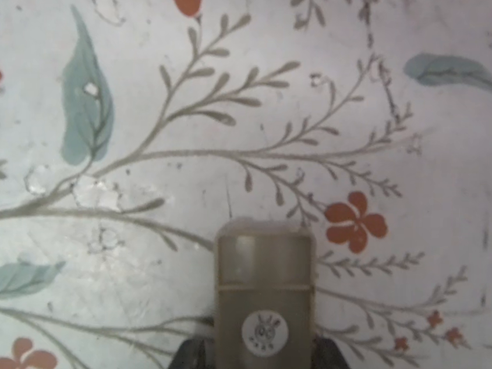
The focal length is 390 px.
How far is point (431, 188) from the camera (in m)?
0.092
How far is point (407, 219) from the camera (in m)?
0.093
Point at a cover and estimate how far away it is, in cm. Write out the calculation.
Position in the image: (264, 330)
Edge pixels: (216, 357), (310, 357)
Span in pixels = 310 - 216 = 94 px
Actual span ≈ 2.1 cm
Distance = focal length × actual span / span in pixels = 390 × 2.1 / 94 = 8.7 cm
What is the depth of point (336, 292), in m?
0.096
